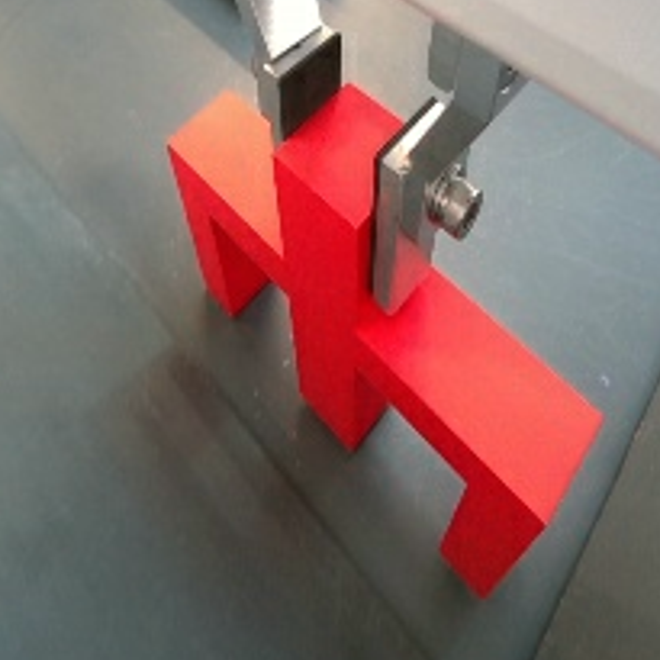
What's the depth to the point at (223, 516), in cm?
Approximately 17.7cm.

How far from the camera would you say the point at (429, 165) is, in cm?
Approximately 11.5cm.

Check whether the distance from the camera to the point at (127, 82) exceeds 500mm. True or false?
False.

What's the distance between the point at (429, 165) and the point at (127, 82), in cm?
Approximately 24.5cm.

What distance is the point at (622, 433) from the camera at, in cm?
Approximately 21.8cm.

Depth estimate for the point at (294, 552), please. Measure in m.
Approximately 0.177m.

